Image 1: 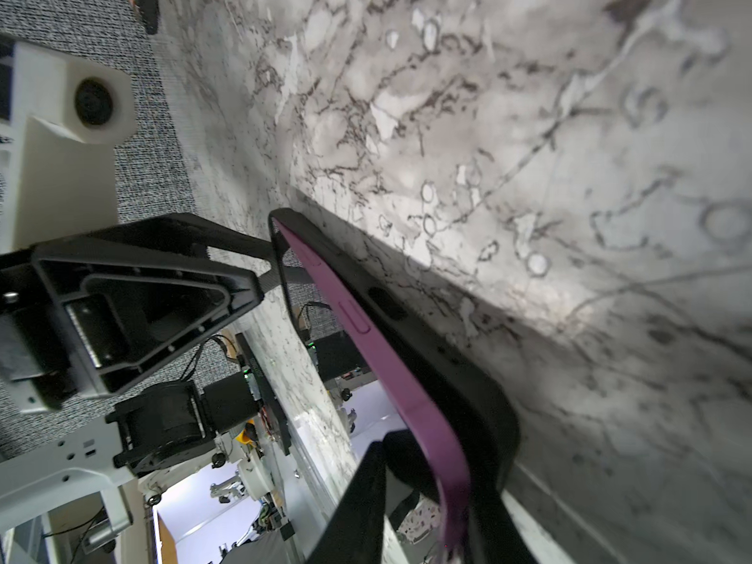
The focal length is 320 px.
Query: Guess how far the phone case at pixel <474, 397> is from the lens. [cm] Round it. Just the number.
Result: 8
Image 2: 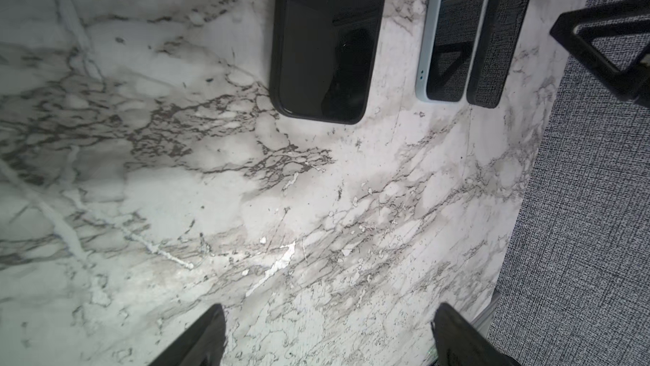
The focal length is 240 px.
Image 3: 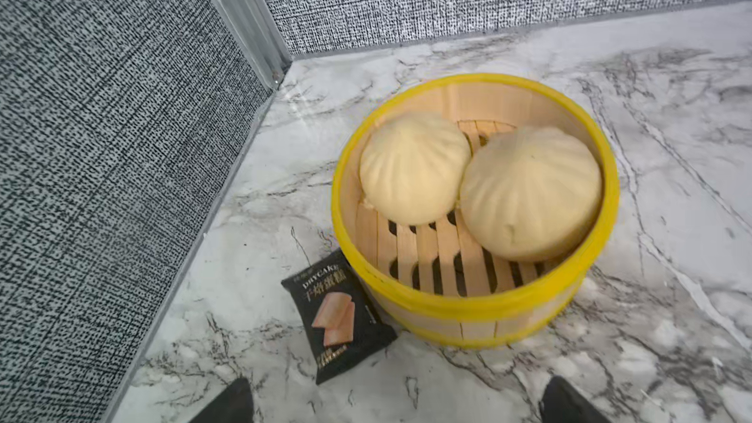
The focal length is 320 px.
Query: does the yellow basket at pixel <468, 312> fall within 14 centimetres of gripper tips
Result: yes
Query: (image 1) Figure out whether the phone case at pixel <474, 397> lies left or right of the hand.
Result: right
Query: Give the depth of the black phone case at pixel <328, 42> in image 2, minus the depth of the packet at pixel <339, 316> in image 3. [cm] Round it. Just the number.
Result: -6
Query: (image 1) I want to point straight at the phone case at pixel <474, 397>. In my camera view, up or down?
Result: up
